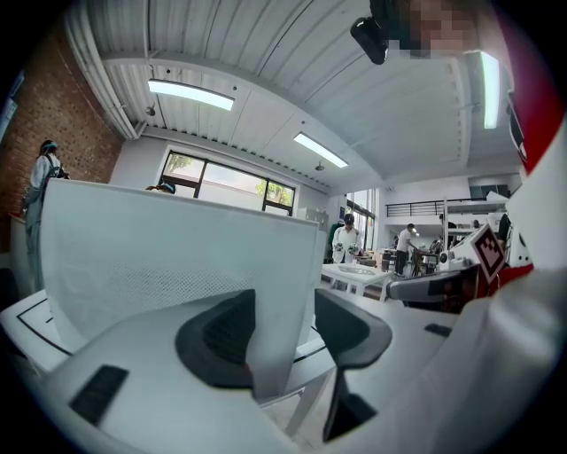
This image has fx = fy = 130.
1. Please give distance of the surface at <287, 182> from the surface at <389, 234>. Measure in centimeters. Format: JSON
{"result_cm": 599.5}
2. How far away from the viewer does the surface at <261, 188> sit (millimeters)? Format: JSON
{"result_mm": 3455}
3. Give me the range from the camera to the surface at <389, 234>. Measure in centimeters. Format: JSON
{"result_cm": 587.1}
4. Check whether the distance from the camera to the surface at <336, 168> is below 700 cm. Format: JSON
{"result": true}
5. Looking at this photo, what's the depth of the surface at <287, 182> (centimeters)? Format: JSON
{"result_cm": 366.9}
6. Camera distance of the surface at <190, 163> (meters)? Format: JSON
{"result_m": 2.493}
